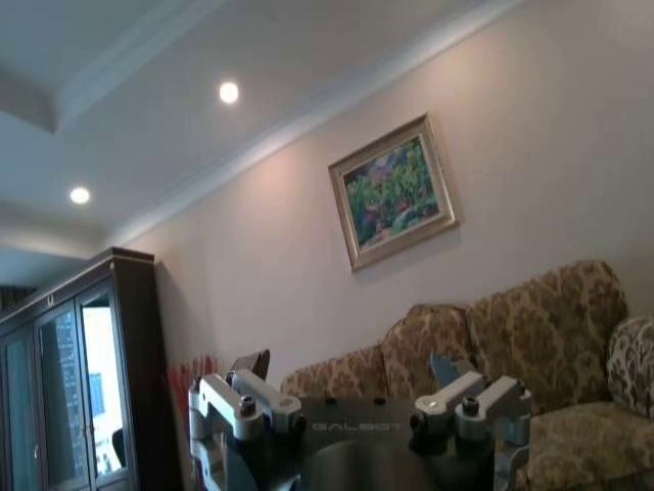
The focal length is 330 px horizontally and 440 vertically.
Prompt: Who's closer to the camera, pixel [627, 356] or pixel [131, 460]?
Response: Pixel [627, 356]

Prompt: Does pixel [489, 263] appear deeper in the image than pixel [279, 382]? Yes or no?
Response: No

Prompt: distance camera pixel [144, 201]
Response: 3.11 meters

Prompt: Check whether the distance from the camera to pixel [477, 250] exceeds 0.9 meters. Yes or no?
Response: Yes

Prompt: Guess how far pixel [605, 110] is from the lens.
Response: 2.00 meters

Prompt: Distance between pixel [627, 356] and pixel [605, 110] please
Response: 1.20 meters

